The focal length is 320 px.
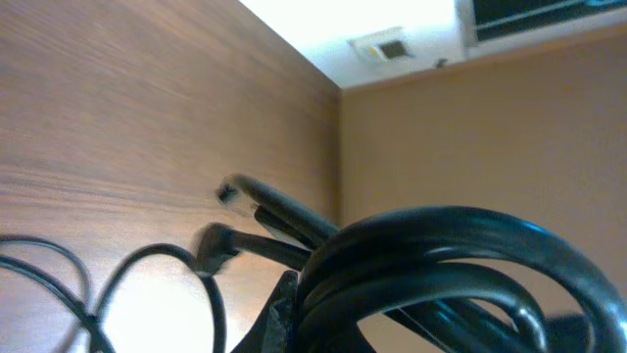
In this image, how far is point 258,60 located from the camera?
0.66m

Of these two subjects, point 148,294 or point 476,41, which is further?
point 476,41

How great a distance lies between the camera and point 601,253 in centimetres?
69.5

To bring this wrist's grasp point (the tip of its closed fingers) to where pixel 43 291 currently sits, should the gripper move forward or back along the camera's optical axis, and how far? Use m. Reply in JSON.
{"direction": "forward", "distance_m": 0.231}

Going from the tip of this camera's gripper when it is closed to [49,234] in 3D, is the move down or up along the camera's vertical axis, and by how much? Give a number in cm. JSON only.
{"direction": "down", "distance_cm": 2.8}

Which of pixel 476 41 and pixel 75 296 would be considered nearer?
pixel 75 296

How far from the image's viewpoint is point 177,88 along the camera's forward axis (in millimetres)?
486

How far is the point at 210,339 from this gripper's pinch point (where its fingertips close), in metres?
0.50

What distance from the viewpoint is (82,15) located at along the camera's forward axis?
37.6 cm

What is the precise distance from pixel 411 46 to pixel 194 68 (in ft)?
1.75

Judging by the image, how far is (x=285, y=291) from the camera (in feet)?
0.26

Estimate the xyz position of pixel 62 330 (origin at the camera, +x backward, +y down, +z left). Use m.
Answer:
(-0.337, 0.165, 0.270)

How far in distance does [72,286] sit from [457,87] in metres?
0.93

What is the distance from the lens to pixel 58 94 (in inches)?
13.76

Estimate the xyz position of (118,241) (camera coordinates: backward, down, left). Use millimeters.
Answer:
(-393, 81, 244)

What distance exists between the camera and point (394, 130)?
0.94m

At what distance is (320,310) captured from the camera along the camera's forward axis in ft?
0.25

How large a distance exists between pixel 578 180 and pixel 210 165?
818 mm

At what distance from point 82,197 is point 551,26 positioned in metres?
1.04

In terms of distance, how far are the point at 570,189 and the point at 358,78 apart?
60.8 cm

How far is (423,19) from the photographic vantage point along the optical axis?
0.68 m

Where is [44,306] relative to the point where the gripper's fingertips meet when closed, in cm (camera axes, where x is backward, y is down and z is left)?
(-23.1, 10.0, 27.8)

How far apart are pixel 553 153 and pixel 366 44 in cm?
52.3

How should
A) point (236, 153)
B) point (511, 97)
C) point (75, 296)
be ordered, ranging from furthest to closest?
point (511, 97)
point (236, 153)
point (75, 296)

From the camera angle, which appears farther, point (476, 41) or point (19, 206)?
point (476, 41)

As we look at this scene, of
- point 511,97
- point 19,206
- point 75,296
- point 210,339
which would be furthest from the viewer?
point 511,97

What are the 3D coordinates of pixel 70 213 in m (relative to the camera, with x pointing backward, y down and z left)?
(-0.351, 0.040, 0.272)
